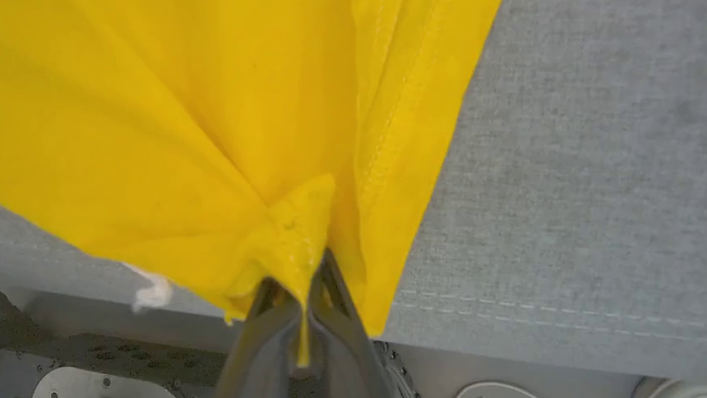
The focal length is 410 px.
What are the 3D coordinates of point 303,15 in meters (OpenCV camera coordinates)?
(-0.015, -0.055, 0.123)

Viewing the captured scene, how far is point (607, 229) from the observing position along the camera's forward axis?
0.398ft

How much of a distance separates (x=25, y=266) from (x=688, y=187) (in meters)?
0.224

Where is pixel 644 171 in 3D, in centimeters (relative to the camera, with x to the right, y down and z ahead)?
(7.6, -0.7, 12.0)

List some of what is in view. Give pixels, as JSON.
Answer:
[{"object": "small white scrap", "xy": [149, 292]}]

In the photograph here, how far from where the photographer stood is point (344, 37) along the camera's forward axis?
0.123m

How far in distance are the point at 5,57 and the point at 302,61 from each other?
110 mm

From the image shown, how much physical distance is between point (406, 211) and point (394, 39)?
5.0cm

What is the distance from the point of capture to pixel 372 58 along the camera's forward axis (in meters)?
0.121

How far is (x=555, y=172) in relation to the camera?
0.397 feet

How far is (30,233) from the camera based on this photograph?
5.59 inches

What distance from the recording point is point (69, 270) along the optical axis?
0.144 metres

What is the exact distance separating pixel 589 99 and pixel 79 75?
0.514 feet

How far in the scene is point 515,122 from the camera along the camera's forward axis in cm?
12.1

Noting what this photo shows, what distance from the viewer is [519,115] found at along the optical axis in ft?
0.395
